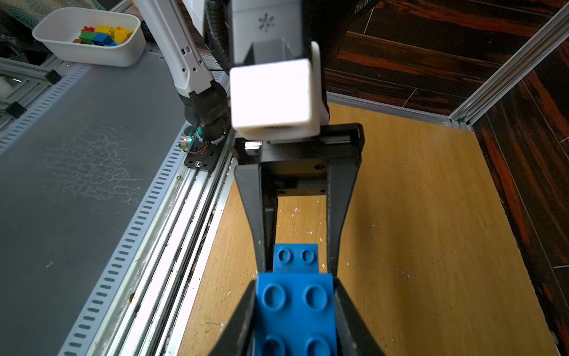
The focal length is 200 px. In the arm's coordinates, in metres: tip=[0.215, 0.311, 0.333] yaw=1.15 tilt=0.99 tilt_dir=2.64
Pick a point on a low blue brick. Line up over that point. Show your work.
Low blue brick: pixel (295, 257)
Going straight down, the gripper lands at: (289, 290)
Offset right in the image ~ 0.003 m
Offset up in the image ~ 0.013 m
Image right, in the arm's axes = (cos(yaw), sin(yaw)) = (cos(1.15), sin(1.15)) = (0.408, 0.913)
Image up, in the arm's axes = (-sin(yaw), cos(yaw)) = (-0.913, 0.408)
Move = offset right * image right + offset up * image up = 0.003 * (0.408, 0.913) + 0.013 * (-0.913, 0.408) = (-0.011, 0.008) m
New position = tip + move = (0.215, 0.311) + (-0.011, 0.008) = (0.204, 0.319) m
Length of the move = sqrt((-0.011)**2 + 0.008**2) = 0.014 m
Lined up to begin with (within 0.02 m)? 0.014 < 0.02, so yes
